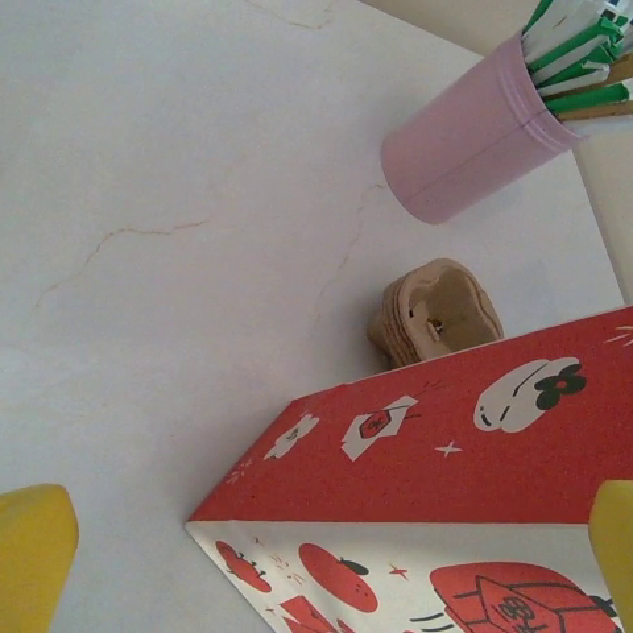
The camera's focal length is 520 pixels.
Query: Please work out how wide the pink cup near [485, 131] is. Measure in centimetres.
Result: Approximately 9.6 centimetres
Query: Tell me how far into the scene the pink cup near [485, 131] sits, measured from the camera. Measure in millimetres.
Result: Approximately 414 millimetres
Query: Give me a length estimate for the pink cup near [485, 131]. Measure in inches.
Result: Approximately 6.0 inches
